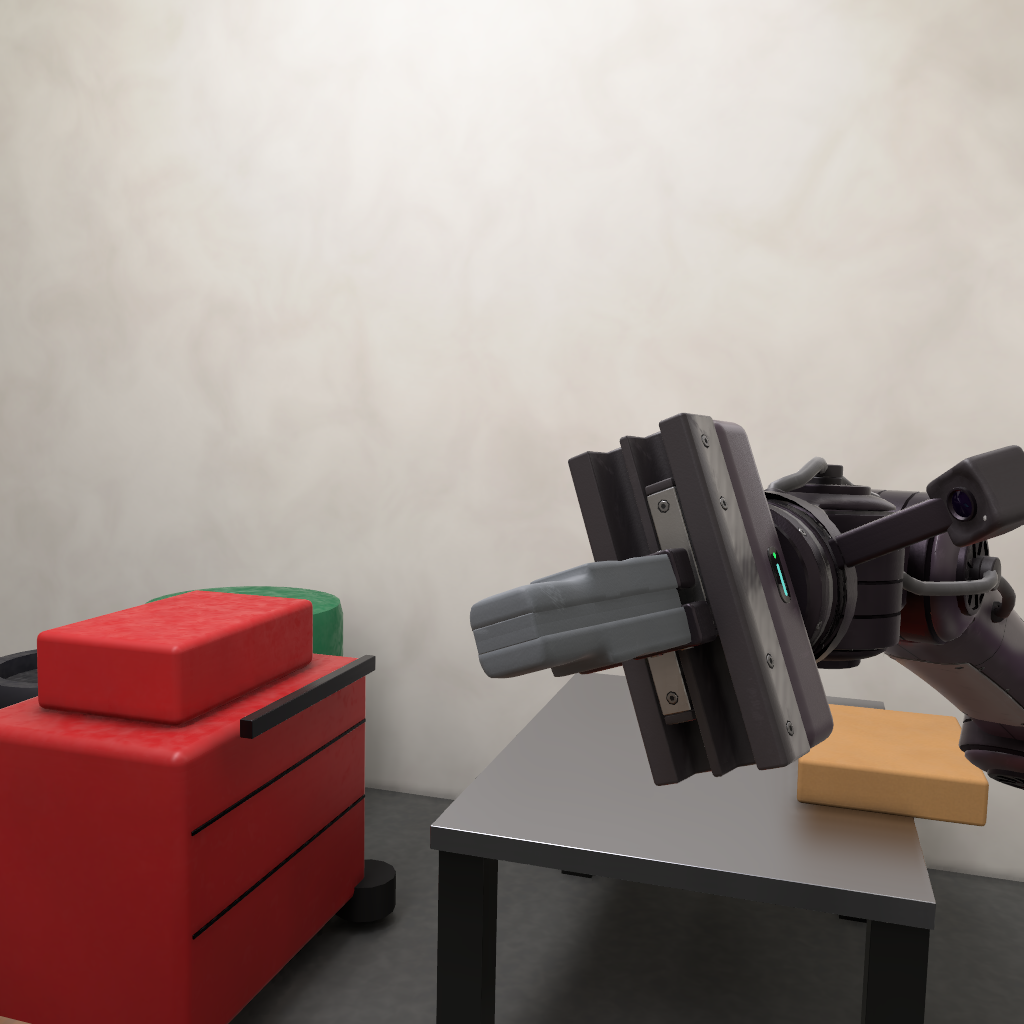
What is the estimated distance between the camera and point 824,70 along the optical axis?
3105 millimetres

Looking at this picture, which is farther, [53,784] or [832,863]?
[53,784]

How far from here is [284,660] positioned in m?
2.481

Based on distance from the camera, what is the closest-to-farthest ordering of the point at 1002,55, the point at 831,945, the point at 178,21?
1. the point at 831,945
2. the point at 1002,55
3. the point at 178,21

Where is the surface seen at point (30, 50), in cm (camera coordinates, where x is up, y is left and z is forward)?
(190.0, 198.2, 398.5)

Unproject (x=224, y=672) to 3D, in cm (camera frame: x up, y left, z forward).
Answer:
(-36.9, 66.1, 222.5)

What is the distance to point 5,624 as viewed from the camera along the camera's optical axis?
427.7 cm

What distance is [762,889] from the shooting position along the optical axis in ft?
5.836

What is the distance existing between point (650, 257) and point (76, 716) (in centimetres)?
228.0

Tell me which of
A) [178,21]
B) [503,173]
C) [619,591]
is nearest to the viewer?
[619,591]

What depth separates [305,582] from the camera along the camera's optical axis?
3.817 meters

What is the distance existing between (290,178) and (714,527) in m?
3.736

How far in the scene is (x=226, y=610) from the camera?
2.441 m

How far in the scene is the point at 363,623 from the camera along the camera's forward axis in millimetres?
3758

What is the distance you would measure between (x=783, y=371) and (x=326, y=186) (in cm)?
182.4

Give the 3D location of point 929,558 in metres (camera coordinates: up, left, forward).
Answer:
(-0.020, -0.184, 0.426)

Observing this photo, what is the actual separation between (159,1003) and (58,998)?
0.257m

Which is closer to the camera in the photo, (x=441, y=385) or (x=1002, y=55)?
(x=1002, y=55)

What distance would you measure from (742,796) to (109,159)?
3455mm

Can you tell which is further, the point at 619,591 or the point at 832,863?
the point at 832,863

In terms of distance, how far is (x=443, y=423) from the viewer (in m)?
3.590

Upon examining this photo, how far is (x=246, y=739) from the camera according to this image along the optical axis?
2.143 m

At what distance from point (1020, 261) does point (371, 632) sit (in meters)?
2.566
